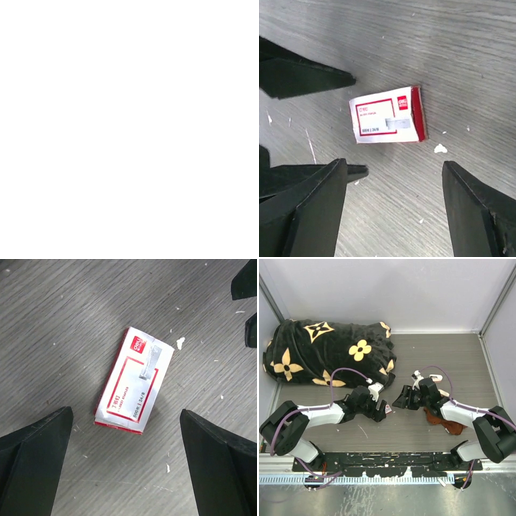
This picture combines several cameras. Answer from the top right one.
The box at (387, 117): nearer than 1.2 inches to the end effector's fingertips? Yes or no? no
